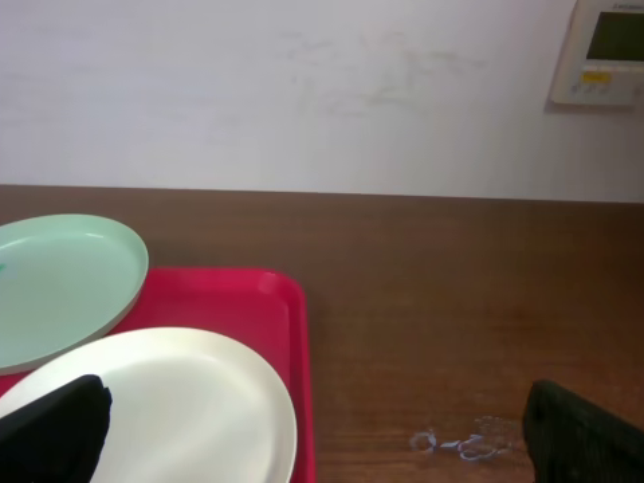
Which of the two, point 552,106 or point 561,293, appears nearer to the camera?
point 561,293

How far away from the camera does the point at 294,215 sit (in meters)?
0.561

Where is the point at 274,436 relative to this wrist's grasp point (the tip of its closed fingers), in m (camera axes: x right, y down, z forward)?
(-0.028, 0.088, 0.177)

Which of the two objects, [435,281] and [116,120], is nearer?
[435,281]

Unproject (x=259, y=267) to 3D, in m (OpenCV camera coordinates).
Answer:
(-0.065, 0.027, 0.453)

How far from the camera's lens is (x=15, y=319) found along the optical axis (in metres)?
0.351

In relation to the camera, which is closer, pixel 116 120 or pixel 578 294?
pixel 578 294

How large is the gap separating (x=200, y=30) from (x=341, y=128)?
0.210 metres

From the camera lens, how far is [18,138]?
0.571 meters

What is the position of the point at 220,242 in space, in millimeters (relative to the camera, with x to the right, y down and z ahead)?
(-115, 1, 493)

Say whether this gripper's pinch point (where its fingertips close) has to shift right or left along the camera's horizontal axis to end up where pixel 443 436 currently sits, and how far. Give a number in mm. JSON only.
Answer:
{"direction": "right", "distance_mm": 81}

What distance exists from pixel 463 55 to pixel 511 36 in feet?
0.199

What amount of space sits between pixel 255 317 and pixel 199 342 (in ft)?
0.212

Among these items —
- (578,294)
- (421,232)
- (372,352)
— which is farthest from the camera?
(421,232)

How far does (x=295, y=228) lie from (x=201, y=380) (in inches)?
10.05

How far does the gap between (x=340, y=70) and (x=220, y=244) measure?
0.869ft

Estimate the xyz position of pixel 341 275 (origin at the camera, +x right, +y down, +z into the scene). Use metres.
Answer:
(0.020, 0.035, 0.447)

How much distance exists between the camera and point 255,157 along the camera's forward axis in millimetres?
598

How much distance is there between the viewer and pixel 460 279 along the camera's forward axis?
1.481ft

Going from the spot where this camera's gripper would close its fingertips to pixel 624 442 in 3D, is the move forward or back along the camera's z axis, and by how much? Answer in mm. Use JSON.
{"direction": "back", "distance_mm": 28}

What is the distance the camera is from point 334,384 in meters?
0.320

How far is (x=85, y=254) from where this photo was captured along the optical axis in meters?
0.416

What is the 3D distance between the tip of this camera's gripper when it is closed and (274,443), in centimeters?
19.6

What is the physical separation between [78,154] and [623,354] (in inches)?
25.99

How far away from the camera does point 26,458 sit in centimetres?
6.9

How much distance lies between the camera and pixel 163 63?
20.98 inches

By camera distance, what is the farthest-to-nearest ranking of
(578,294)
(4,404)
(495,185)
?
(495,185)
(578,294)
(4,404)
